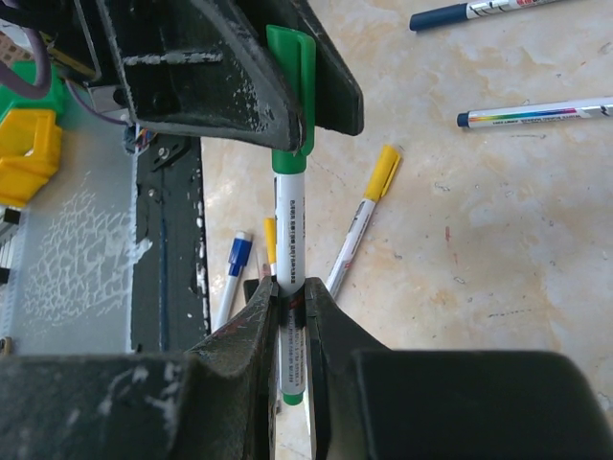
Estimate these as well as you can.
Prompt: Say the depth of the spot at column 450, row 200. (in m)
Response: 0.242

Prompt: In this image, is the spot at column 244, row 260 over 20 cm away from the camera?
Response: Yes

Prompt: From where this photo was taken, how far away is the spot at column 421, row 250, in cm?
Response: 24.4

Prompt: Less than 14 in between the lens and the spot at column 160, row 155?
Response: No

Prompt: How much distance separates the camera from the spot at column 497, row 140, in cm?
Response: 23.3

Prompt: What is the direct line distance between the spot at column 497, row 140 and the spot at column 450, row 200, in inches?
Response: 1.8

